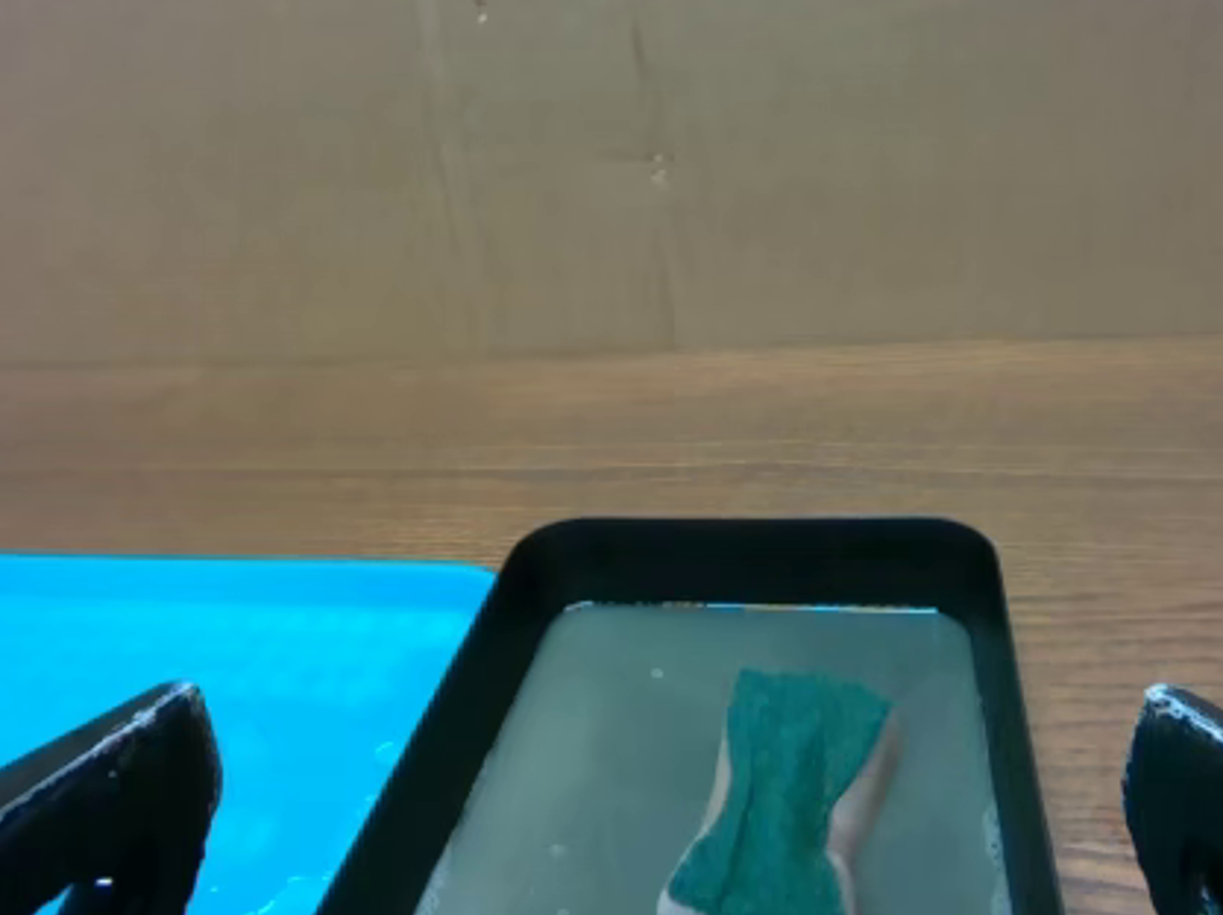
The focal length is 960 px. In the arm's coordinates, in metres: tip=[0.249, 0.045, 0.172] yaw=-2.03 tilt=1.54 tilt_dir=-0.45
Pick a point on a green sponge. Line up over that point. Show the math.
Green sponge: at (808, 746)
Spot straight below the gripper: below the picture
Offset right in the picture ~ 0.023 m
Offset up in the picture ~ 0.144 m
Picture right, in the arm's axes = (cos(yaw), sin(yaw)) = (cos(-2.03), sin(-2.03)) = (-0.443, -0.896)
Picture up, in the arm's axes = (-sin(yaw), cos(yaw)) = (0.896, -0.443)
Move = offset right * picture right + offset up * picture up = 0.023 * (-0.443, -0.896) + 0.144 * (0.896, -0.443) = (0.119, -0.084) m
Goal = tip + move = (0.249, 0.045) + (0.119, -0.084) = (0.368, -0.039) m
Length of the move = sqrt(0.119**2 + (-0.084)**2) = 0.146 m
Lined up to begin with (within 0.02 m)? 0.146 >= 0.02, so no
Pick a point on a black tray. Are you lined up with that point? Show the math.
Black tray: at (599, 561)
Spot straight below the gripper: below the picture
Offset right in the picture ~ -0.051 m
Offset up in the picture ~ 0.257 m
Picture right, in the arm's axes = (cos(yaw), sin(yaw)) = (cos(-2.03), sin(-2.03)) = (-0.443, -0.896)
Picture up, in the arm's axes = (-sin(yaw), cos(yaw)) = (0.896, -0.443)
Move = offset right * picture right + offset up * picture up = -0.051 * (-0.443, -0.896) + 0.257 * (0.896, -0.443) = (0.253, -0.068) m
Goal = tip + move = (0.249, 0.045) + (0.253, -0.068) = (0.502, -0.023) m
Length of the move = sqrt(0.253**2 + (-0.068)**2) = 0.262 m
Lined up (within 0.02 m)? 0.262 >= 0.02, so no
